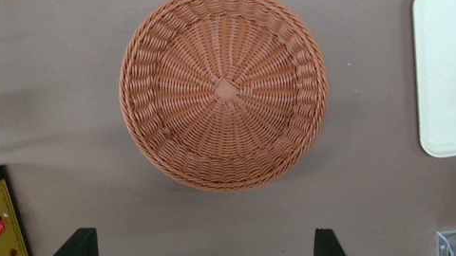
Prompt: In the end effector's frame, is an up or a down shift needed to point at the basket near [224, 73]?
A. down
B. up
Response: B.

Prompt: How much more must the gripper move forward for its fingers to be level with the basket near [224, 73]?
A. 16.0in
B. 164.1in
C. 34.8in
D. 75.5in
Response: A.

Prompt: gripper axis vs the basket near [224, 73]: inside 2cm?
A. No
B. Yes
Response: A.

